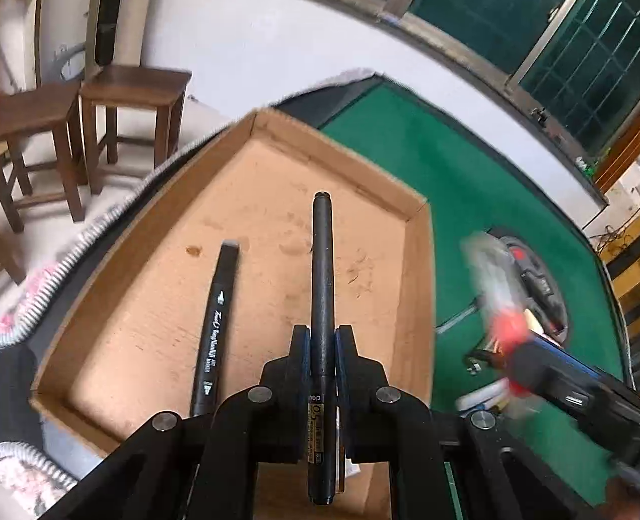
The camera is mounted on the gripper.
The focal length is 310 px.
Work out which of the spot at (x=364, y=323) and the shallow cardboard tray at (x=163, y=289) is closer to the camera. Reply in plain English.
Of the spot at (x=364, y=323) and the shallow cardboard tray at (x=163, y=289), the shallower in depth is the shallow cardboard tray at (x=163, y=289).
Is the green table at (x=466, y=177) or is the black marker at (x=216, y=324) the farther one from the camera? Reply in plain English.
Given the green table at (x=466, y=177) and the black marker at (x=216, y=324), the farther one from the lens is the green table.
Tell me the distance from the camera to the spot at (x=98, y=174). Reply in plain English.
Looking through the camera, the spot at (x=98, y=174) is about 0.938 m away.
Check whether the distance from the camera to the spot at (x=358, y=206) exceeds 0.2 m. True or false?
True.
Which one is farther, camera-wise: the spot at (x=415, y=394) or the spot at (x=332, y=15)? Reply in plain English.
Of the spot at (x=415, y=394) and the spot at (x=332, y=15), the more distant from the viewpoint is the spot at (x=332, y=15).
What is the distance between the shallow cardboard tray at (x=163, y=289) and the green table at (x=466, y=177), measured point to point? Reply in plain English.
The distance from the shallow cardboard tray at (x=163, y=289) to the green table at (x=466, y=177) is 0.504 m.
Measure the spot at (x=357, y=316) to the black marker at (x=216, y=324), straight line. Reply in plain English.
Taking depth into account, the spot at (x=357, y=316) and the black marker at (x=216, y=324) are 0.107 m apart.
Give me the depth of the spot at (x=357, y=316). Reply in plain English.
In camera coordinates, the spot at (x=357, y=316) has a depth of 0.232 m.
